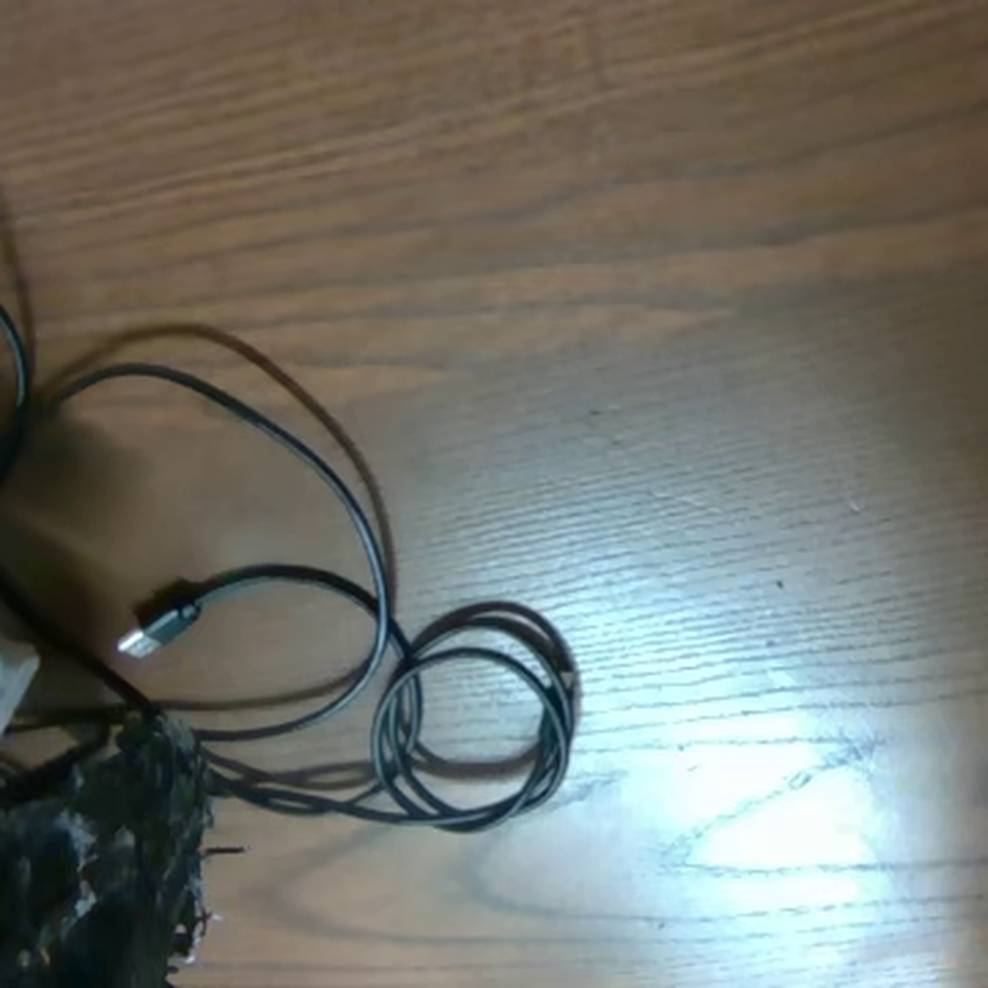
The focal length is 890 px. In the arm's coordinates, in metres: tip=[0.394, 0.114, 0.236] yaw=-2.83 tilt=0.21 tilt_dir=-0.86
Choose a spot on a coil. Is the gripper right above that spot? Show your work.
Coil: at (473, 720)
Going straight down, the gripper lands at: (680, 428)
Offset right in the picture ~ -0.085 m
Offset up in the picture ~ -0.127 m
Picture right, in the arm's axes = (cos(yaw), sin(yaw)) = (cos(-2.83), sin(-2.83)) = (-0.952, -0.307)
Picture up, in the arm's axes = (-sin(yaw), cos(yaw)) = (0.307, -0.952)
Move = offset right * picture right + offset up * picture up = -0.085 * (-0.952, -0.307) + (-0.127) * (0.307, -0.952) = (0.042, 0.147) m
New position = tip + move = (0.394, 0.114) + (0.042, 0.147) = (0.436, 0.261) m
Distance to move = sqrt(0.042**2 + 0.147**2) = 0.153 m
Lined up (within 0.02 m)? 0.153 >= 0.02, so no
